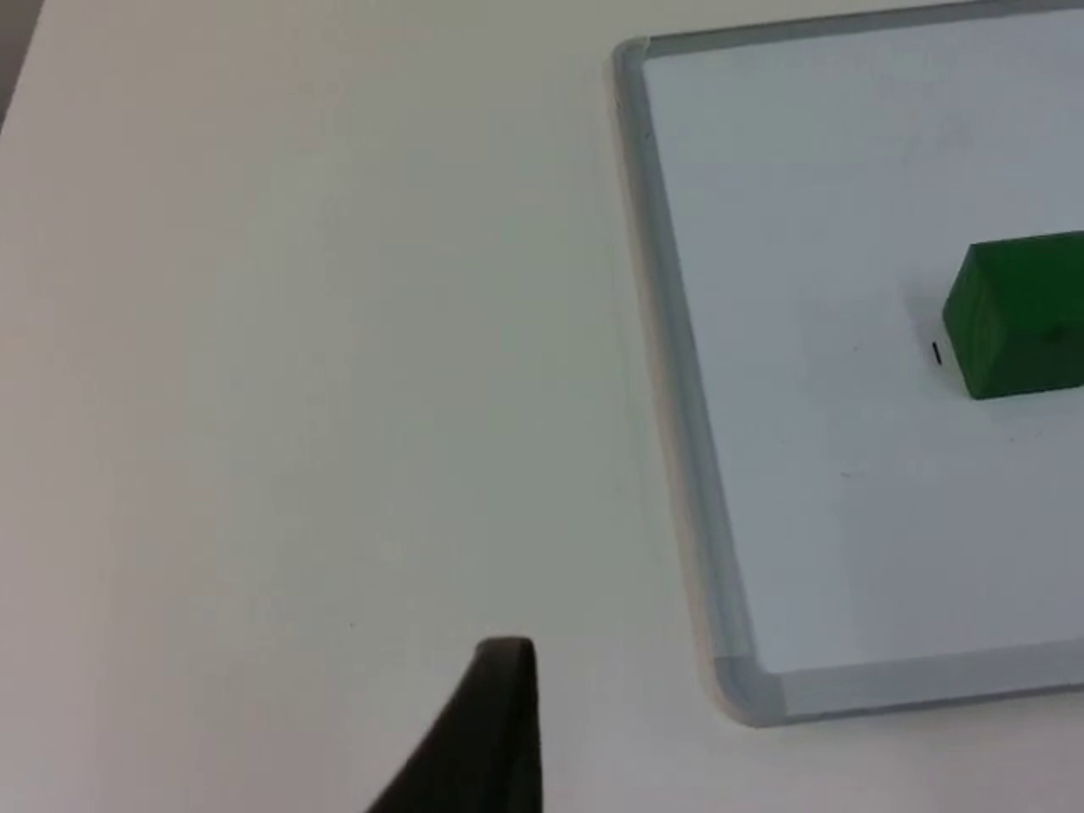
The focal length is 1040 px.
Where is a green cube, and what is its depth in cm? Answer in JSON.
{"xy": [1020, 315], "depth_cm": 41.3}
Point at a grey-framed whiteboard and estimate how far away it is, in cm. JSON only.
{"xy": [678, 424], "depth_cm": 45.9}
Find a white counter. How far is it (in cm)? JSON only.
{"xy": [305, 341], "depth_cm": 49.5}
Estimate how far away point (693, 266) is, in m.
0.504
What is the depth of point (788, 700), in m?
0.391
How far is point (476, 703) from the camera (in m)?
0.100
